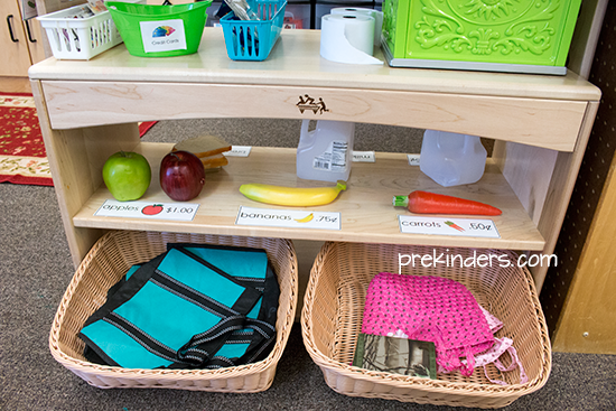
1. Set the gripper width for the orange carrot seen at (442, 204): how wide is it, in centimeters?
3.3
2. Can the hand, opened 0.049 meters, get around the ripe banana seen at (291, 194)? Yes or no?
yes
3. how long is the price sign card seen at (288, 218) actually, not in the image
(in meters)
0.172
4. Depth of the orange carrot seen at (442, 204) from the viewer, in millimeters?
1147
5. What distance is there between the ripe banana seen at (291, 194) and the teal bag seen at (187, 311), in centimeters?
27.3
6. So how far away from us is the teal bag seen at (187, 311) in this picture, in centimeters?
116.6
